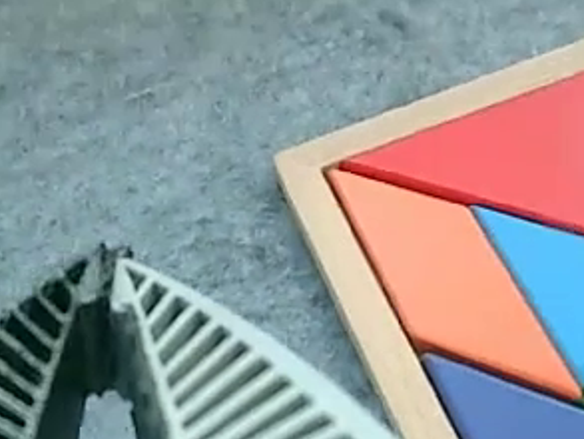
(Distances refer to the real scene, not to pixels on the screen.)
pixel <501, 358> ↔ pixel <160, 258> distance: 8 cm
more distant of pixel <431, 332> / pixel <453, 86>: pixel <453, 86>
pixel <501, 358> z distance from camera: 19 cm
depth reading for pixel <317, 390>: 10 cm
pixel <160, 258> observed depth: 22 cm
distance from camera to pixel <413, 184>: 22 cm
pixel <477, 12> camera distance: 26 cm
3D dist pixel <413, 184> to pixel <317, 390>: 12 cm
